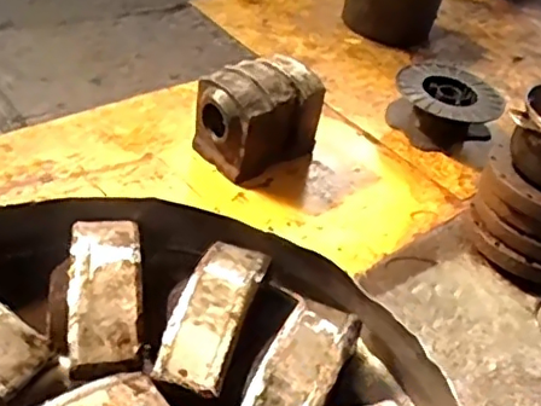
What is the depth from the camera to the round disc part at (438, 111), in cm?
151.2
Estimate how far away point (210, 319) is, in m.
0.59
